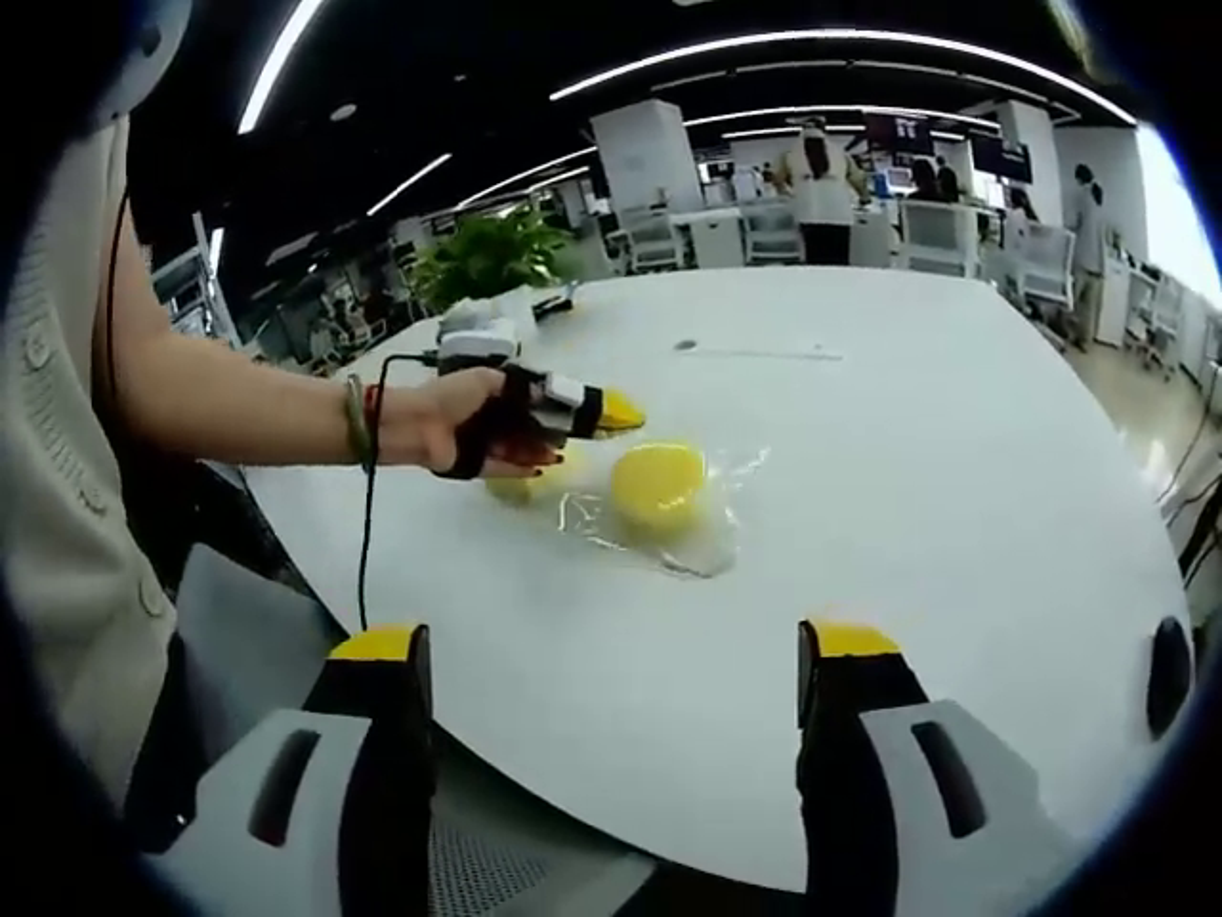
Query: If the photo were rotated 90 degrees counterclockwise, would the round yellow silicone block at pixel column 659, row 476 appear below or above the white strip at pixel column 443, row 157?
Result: Above
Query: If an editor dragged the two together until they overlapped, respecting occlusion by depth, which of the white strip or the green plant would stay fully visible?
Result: The green plant
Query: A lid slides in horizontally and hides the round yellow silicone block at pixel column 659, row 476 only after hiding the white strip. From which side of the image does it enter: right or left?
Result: Left
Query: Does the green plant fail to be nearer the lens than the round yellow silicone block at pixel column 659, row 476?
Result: Yes
